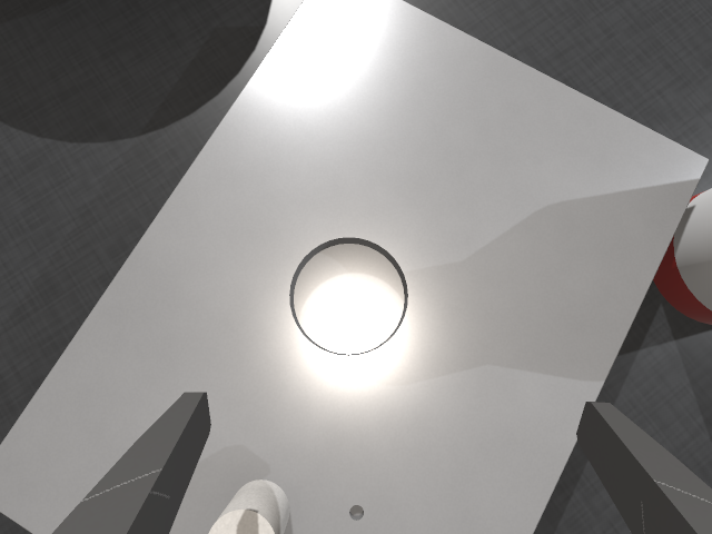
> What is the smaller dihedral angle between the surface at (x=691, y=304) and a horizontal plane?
About 90 deg
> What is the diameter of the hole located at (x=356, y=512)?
About 0.4 cm
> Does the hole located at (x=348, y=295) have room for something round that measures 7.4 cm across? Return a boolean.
False
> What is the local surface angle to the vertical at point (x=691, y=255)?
About 0 deg
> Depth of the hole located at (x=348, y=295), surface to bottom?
About 1.0 cm
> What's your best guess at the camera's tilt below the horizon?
About 81 deg
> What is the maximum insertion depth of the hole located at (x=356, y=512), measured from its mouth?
About 0.3 cm
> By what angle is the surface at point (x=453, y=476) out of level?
About 0 deg
